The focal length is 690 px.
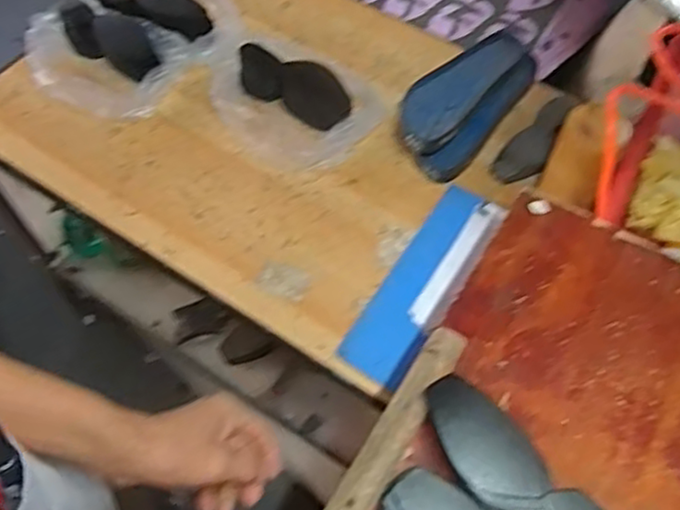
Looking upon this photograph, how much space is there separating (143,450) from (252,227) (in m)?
0.518

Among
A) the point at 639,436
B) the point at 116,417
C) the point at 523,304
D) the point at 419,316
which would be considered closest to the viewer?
the point at 116,417

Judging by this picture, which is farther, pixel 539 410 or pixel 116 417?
pixel 539 410

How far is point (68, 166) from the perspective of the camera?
1072 mm

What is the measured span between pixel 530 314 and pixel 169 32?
0.756 meters

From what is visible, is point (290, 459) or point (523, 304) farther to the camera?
point (290, 459)

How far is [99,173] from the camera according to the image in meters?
1.065

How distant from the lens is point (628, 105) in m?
0.890

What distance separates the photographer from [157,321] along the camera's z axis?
1.438 metres

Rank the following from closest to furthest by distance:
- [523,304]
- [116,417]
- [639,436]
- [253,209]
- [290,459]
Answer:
[116,417] → [639,436] → [523,304] → [253,209] → [290,459]

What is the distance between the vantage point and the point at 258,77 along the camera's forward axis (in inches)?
43.48

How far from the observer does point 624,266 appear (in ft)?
2.402

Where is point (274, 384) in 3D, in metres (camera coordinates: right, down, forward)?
(-0.125, 0.247, 1.400)

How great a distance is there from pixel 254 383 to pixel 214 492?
81.3 centimetres

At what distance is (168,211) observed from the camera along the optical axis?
1.017 meters

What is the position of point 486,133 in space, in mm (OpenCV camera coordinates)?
(231, -193, 1062)

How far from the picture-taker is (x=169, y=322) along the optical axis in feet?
4.727

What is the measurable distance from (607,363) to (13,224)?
5.456 ft

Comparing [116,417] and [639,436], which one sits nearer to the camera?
[116,417]

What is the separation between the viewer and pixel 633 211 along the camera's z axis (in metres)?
0.962

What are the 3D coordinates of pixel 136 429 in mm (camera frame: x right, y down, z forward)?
(-146, 123, 524)

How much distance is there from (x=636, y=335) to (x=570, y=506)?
20.2 centimetres

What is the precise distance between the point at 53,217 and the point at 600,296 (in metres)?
1.192
